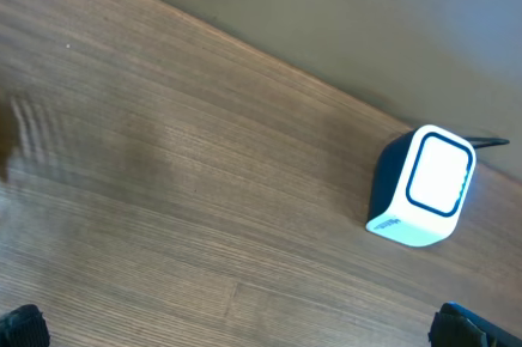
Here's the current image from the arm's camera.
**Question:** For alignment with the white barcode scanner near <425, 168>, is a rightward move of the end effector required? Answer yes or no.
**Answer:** yes

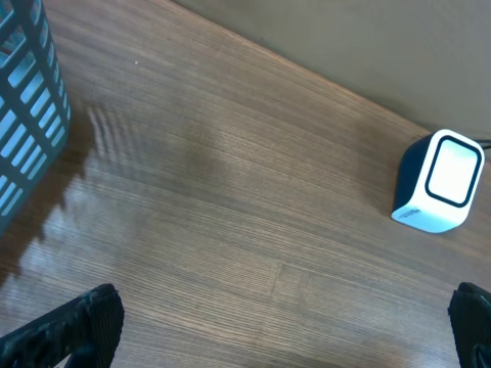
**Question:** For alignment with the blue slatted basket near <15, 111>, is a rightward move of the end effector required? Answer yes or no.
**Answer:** no

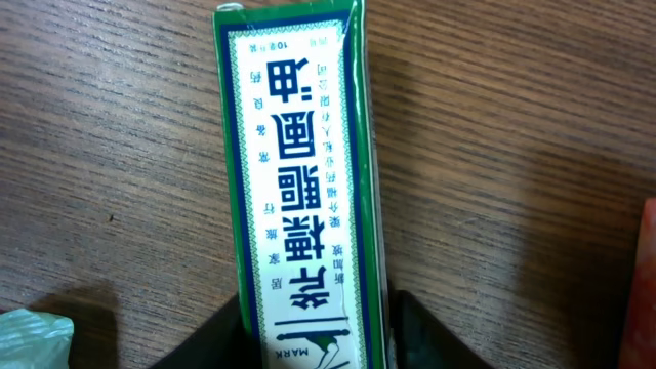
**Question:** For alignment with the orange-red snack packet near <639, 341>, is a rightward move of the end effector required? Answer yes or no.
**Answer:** yes

